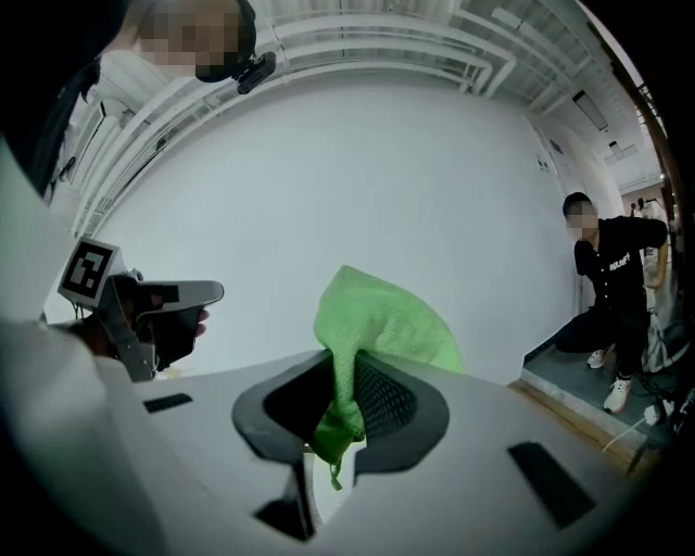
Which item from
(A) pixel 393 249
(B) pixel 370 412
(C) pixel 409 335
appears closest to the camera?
(B) pixel 370 412

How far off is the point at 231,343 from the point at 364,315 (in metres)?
1.034

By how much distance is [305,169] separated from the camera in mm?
808

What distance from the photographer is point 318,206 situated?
0.795 metres

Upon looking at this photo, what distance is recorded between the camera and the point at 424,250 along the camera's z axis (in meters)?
0.767

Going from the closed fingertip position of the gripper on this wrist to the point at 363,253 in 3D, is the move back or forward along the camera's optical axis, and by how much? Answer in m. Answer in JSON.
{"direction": "forward", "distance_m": 0.671}

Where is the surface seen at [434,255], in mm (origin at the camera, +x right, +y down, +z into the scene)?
(443, -89, 764)

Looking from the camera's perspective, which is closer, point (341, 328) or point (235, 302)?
point (341, 328)

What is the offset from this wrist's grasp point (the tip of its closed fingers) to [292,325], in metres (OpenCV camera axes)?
(-0.264, 0.207, 0.672)

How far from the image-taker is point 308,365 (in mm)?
81

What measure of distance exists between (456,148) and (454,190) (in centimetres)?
34.7

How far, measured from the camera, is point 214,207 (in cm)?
82.4

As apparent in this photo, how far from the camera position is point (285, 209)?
0.802 m

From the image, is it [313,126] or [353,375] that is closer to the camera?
[353,375]

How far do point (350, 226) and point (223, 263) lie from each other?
2.436ft

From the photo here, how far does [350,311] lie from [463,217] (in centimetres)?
97.5

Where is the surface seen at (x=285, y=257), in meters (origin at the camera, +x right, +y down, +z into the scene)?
(-0.310, -0.078, 0.791)

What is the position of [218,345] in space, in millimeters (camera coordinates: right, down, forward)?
(-770, 437, 792)

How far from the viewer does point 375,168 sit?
0.792m

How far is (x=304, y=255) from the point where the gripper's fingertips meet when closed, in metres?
0.724

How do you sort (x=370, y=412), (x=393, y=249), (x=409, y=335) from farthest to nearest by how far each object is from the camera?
(x=393, y=249) > (x=409, y=335) > (x=370, y=412)

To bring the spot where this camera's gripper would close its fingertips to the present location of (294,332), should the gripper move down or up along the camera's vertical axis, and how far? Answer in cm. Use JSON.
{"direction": "down", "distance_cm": 24.7}

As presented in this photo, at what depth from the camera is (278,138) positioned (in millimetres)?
826

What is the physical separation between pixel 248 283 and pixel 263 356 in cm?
40.4

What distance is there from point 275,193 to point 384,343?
0.953m

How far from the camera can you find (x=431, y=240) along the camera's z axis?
767 millimetres

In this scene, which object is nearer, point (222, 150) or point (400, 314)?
point (400, 314)
